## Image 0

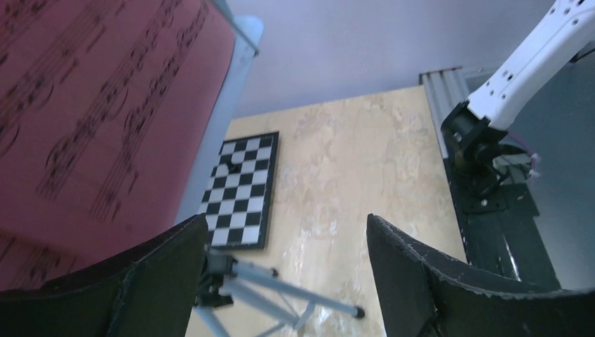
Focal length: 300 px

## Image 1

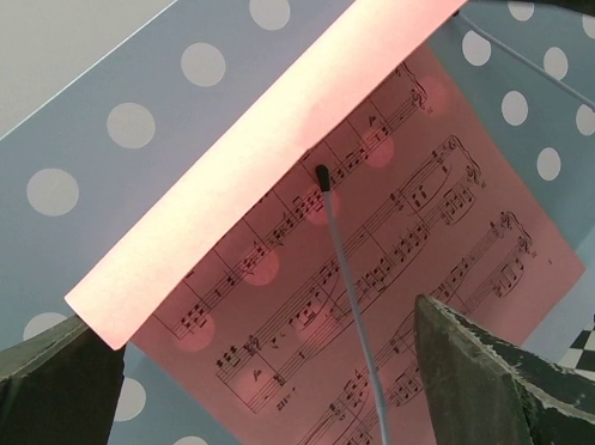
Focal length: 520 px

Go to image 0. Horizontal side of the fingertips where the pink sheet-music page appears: left
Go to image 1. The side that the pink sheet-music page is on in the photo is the right.
